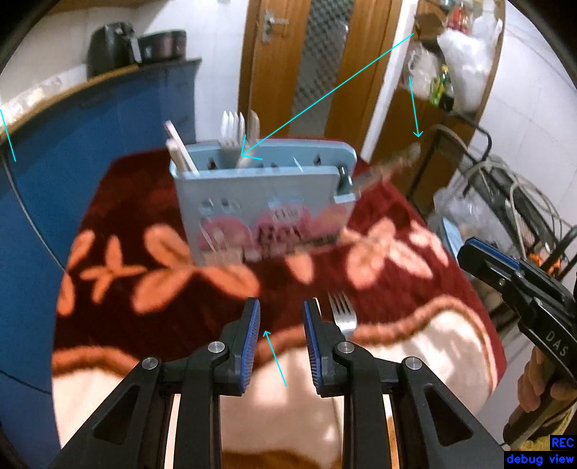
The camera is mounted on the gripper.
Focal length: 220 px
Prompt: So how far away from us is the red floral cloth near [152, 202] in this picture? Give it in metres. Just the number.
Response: 0.29

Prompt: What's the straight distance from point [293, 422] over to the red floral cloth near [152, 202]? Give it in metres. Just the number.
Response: 0.33

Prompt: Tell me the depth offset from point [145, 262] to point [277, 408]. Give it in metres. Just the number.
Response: -0.09

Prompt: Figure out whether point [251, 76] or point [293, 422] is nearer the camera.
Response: point [293, 422]

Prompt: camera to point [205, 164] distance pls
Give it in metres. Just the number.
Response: 0.21

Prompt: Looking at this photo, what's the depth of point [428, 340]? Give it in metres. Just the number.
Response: 0.20

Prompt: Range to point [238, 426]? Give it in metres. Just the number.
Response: 0.13

